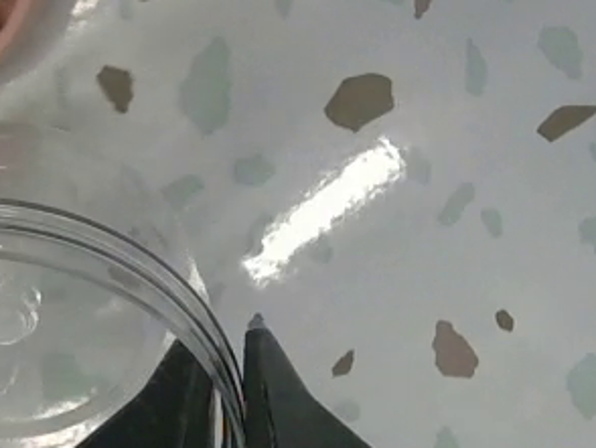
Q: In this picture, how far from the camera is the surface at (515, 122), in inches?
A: About 8.9 inches.
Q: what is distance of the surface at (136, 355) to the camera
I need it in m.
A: About 0.220 metres.
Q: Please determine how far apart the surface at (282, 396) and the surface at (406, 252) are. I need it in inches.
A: About 5.0 inches.
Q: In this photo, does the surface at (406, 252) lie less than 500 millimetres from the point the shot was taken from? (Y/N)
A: Y.
